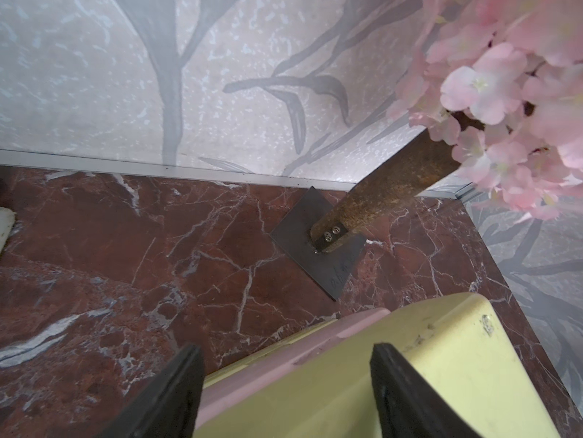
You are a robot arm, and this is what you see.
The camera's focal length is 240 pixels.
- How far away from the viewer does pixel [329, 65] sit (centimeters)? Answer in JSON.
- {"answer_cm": 31.5}
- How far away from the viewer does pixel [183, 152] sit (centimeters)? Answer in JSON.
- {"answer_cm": 37.3}
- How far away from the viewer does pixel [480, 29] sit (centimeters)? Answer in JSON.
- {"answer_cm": 15.5}
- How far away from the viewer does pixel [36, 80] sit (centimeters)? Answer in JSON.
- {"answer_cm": 24.6}
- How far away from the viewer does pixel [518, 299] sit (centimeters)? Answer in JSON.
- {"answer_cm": 66.5}
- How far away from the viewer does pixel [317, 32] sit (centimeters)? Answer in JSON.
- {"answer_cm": 27.7}
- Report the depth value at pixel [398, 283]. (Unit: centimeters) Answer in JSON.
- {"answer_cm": 46.0}
